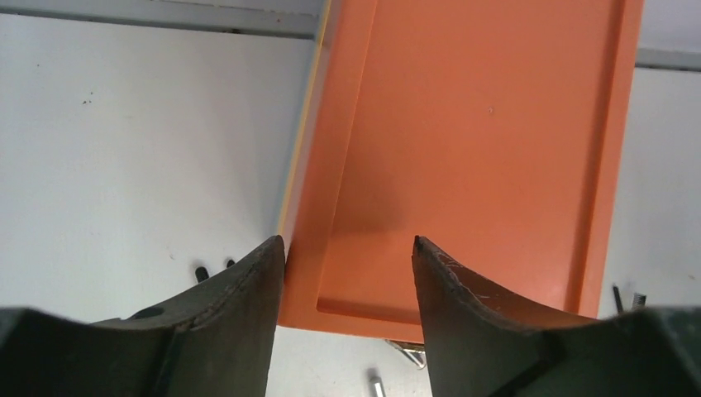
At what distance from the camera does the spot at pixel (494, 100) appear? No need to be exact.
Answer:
Estimated at 17 cm.
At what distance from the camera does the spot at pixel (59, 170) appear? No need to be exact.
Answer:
Estimated at 31 cm.
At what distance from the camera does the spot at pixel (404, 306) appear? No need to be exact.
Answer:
Estimated at 16 cm.
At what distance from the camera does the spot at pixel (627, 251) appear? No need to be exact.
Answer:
Estimated at 47 cm.
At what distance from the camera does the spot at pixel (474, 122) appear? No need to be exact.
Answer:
Estimated at 17 cm.
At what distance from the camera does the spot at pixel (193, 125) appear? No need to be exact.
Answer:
Estimated at 34 cm.
